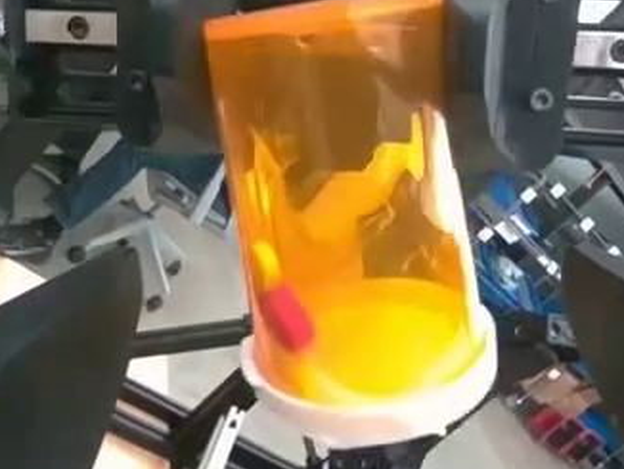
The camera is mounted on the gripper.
Q: How much should the end effector move right or left, up or down, and forward or back to get to the cylinder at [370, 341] in mm?
A: 1mm to the right, then 6mm down, then 12mm back
